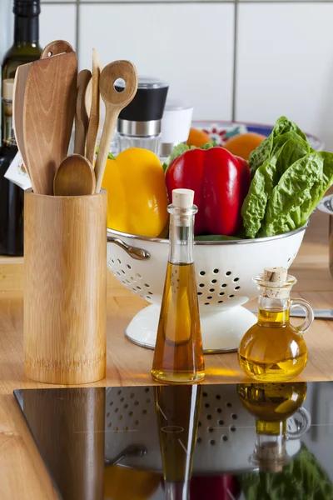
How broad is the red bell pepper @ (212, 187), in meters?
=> 0.09 meters
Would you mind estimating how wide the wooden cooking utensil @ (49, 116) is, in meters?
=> 0.05 meters
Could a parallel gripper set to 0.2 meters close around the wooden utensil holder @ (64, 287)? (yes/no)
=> Yes
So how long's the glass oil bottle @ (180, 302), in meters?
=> 0.20 meters
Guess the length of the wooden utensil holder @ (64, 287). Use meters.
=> 0.19 meters
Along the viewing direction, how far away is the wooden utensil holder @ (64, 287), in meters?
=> 1.30 meters
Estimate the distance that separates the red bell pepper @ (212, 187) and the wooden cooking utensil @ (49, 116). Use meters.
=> 0.21 meters
